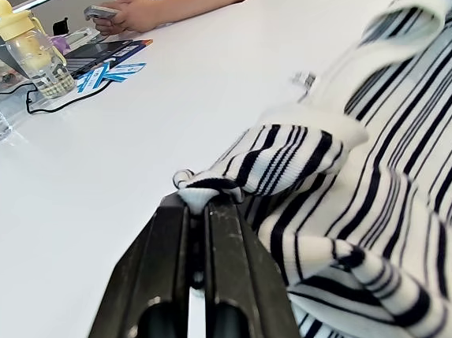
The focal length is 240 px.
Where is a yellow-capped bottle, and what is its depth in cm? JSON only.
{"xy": [22, 32], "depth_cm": 46.3}
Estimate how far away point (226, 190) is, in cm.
7.9
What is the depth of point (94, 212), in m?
0.24
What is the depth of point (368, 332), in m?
0.10
